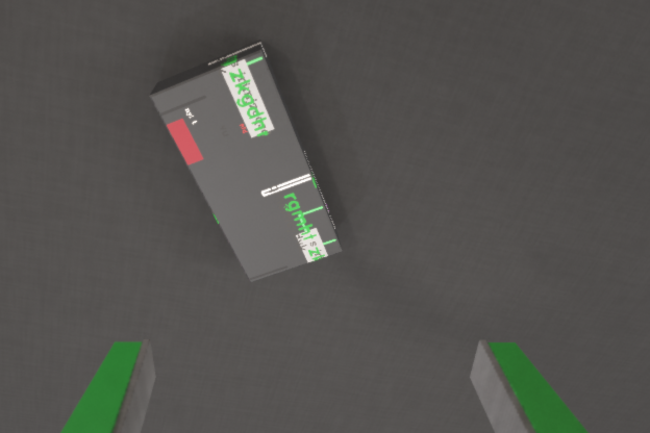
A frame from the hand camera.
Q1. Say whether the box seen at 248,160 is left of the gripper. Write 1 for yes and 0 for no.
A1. 1

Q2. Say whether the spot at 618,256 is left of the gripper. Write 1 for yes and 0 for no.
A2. 0

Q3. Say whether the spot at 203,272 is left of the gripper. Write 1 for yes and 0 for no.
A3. 1

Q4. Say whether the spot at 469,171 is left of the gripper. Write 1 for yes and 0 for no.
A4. 0

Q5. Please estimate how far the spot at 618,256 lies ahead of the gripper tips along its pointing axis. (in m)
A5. The spot at 618,256 is 0.131 m ahead.

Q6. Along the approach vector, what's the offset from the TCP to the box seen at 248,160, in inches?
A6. Around 4.0 in to go.

